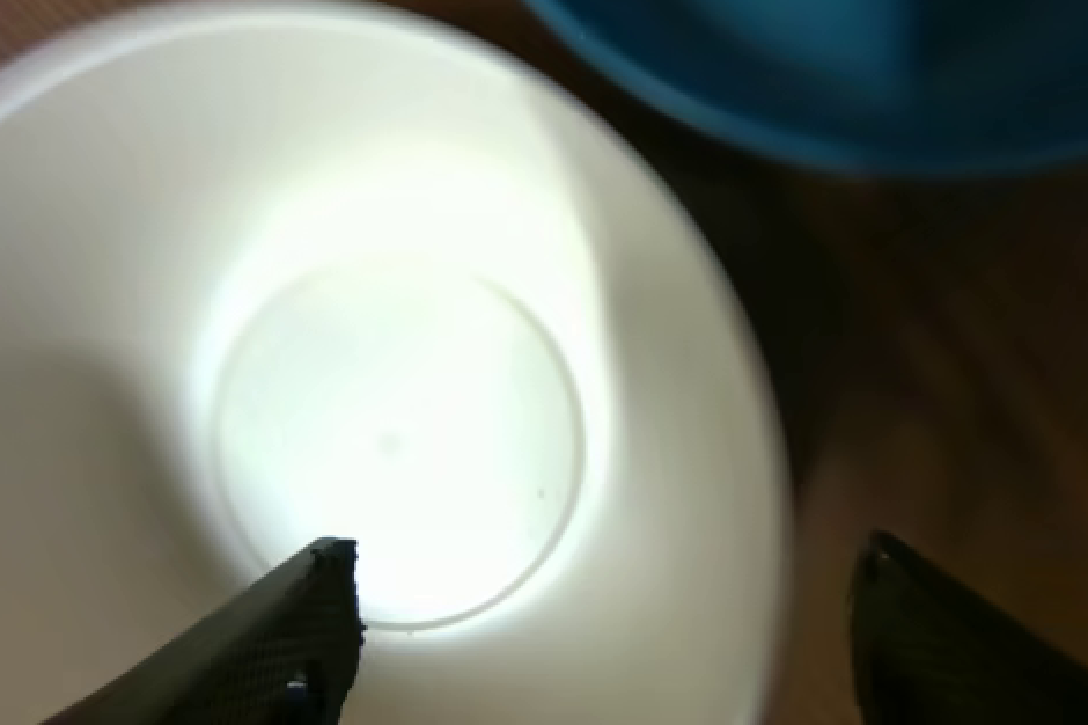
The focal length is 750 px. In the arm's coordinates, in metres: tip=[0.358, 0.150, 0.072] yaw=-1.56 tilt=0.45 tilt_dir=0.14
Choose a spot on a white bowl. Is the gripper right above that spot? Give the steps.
White bowl: at (285, 293)
Spot straight below the gripper: (603, 451)
Error right in the picture ≈ -0.078 m
Error up in the picture ≈ 0.036 m
Picture right, in the arm's axes = (cos(yaw), sin(yaw)) = (cos(-1.56), sin(-1.56)) = (0.011, -1.000)
Picture up, in the arm's axes = (-sin(yaw), cos(yaw)) = (1.000, 0.011)
Move = error right × picture right + error up × picture up = -0.078 × (0.011, -1.000) + 0.036 × (1.000, 0.011) = (0.035, 0.078) m
Target = tip + move = (0.358, 0.150) + (0.035, 0.078) = (0.393, 0.228) m
Distance to move = √(0.035² + 0.078²) = 0.085 m
Lined up (within 0.02 m)? 0.085 ≥ 0.02, so no
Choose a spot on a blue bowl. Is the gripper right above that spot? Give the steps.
Blue bowl: at (922, 33)
Spot straight below the gripper: (603, 451)
Error right in the picture ≈ 0.073 m
Error up in the picture ≈ 0.097 m
Picture right, in the arm's axes = (cos(yaw), sin(yaw)) = (cos(-1.56), sin(-1.56)) = (0.011, -1.000)
Picture up, in the arm's axes = (-sin(yaw), cos(yaw)) = (1.000, 0.011)
Move = error right × picture right + error up × picture up = 0.073 × (0.011, -1.000) + 0.097 × (1.000, 0.011) = (0.098, -0.072) m
Target = tip + move = (0.358, 0.150) + (0.098, -0.072) = (0.456, 0.078) m
Distance to move = √(0.098² + (-0.072)²) = 0.122 m
Lined up (within 0.02 m)? 0.122 ≥ 0.02, so no
